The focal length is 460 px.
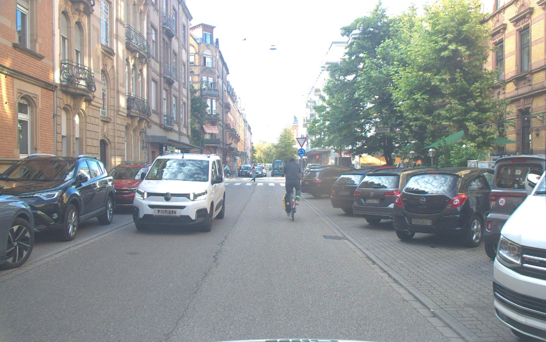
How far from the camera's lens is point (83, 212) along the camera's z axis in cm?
992

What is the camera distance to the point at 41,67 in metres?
15.9

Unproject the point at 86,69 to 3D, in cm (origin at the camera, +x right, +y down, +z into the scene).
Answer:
(-775, -379, 1861)

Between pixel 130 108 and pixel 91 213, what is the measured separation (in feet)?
52.6

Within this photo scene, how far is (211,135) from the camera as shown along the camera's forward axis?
226ft

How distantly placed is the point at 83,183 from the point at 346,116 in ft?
79.8

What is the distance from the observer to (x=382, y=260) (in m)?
7.88

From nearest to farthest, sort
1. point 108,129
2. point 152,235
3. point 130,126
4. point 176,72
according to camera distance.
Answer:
1. point 152,235
2. point 108,129
3. point 130,126
4. point 176,72

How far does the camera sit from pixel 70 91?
17575mm

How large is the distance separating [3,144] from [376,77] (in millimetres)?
19292

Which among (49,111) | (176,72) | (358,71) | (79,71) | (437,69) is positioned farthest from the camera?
(176,72)

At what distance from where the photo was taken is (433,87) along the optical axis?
21.5 metres

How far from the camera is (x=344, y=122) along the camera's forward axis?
36.8m

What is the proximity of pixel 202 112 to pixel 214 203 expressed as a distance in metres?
51.8

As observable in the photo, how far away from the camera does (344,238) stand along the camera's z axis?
34.5 ft

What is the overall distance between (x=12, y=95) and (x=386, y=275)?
12.7 m

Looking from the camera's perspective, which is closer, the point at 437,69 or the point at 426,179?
the point at 426,179

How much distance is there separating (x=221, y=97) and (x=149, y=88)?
156 feet

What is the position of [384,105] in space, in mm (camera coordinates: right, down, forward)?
(6425, -3579, 27515)

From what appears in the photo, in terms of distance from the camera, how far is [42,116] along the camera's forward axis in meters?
15.9

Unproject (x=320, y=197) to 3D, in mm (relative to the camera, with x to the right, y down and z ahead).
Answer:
(2213, 1430, 23761)

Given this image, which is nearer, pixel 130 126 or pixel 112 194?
pixel 112 194

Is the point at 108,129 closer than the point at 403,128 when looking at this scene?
Yes
